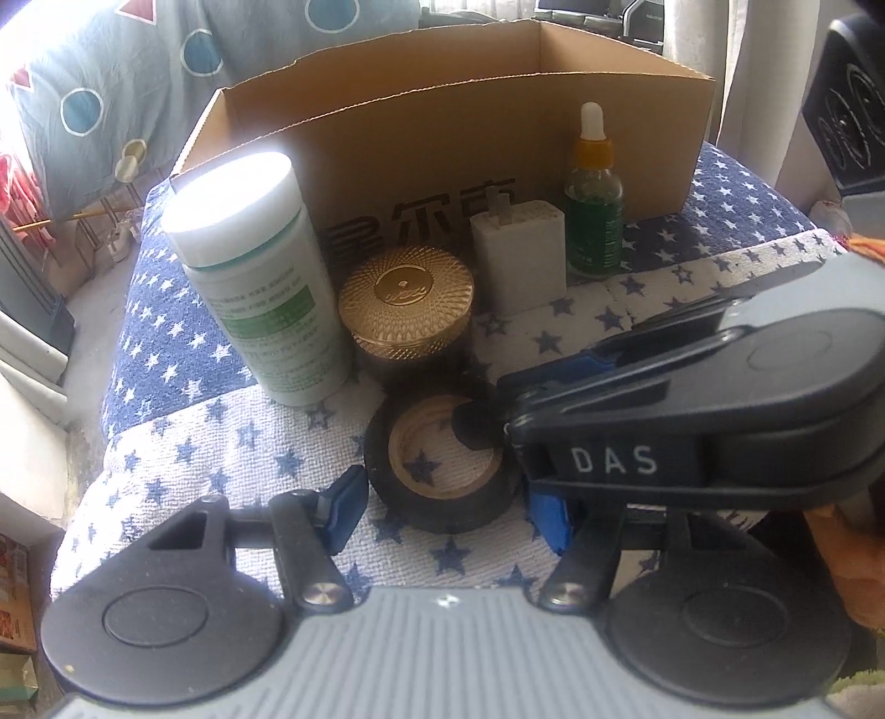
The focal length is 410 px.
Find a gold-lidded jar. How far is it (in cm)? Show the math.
Location: (404, 308)
Opposite edges: (345, 325), (472, 301)
Size in pixels = √((472 − 345)² + (325 − 301)²) = 129 px
Actual size ≈ 5.3 cm
Distance = focal length × actual size / size in pixels = 410 × 5.3 / 129 = 16.8 cm
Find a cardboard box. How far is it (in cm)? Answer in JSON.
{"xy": [397, 130], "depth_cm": 15.2}
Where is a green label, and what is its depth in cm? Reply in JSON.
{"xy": [275, 321], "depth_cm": 14.5}
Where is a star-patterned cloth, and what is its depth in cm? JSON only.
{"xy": [192, 428], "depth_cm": 19.2}
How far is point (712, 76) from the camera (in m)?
0.707
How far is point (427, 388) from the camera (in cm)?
17.9
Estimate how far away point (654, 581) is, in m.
0.060
